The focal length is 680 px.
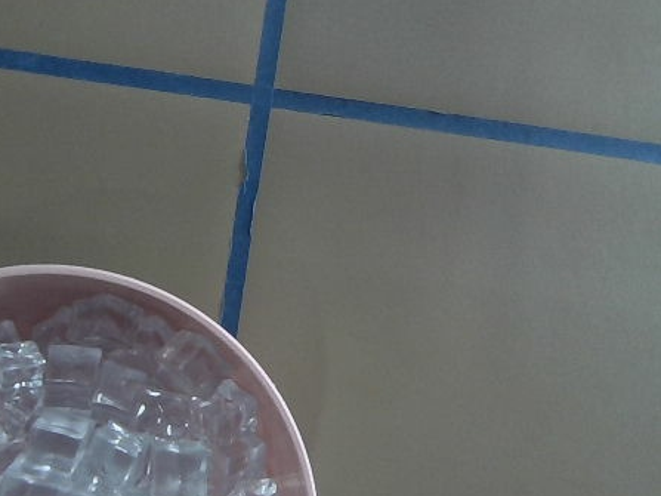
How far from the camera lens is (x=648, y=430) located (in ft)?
1.189

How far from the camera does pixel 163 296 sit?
0.819ft

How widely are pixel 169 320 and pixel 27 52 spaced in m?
0.163

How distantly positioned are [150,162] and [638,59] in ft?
0.851

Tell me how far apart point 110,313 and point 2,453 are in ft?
0.245

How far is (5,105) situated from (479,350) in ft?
0.899

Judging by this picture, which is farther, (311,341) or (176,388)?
(311,341)

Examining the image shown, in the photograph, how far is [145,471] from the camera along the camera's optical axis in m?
0.289

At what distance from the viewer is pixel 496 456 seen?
0.356 meters

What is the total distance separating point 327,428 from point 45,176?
0.194 meters

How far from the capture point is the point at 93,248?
0.345 metres

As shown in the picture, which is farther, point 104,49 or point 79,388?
point 104,49

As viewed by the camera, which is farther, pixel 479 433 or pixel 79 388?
pixel 479 433

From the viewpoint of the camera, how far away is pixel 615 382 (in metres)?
0.362

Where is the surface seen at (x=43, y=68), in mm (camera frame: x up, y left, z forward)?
(91, 146, 345)

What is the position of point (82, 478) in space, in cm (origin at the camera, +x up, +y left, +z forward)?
(-9.8, 10.5, 28.3)

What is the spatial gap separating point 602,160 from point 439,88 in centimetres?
9.3

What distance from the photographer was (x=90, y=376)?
29.3cm

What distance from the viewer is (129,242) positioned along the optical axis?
0.346 meters

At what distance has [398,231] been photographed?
14.02 inches

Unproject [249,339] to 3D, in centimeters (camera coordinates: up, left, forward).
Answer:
(-4.7, 4.2, 34.8)
